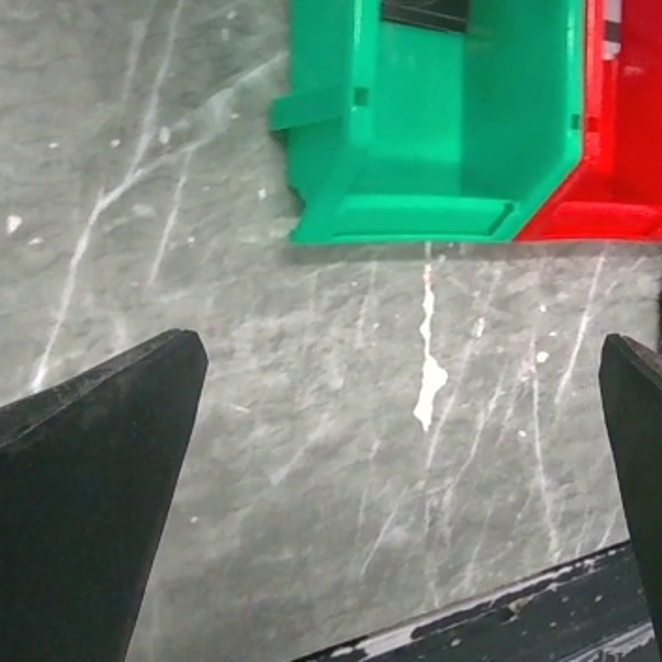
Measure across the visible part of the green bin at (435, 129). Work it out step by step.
Actual span ≈ 13.0 cm
Opposite edges: (291, 21), (582, 26)
Span in pixels = √((582 - 291)² + (26 - 21)²) = 291 px
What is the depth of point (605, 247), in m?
0.465
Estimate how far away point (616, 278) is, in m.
0.472
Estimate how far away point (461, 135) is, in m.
0.392
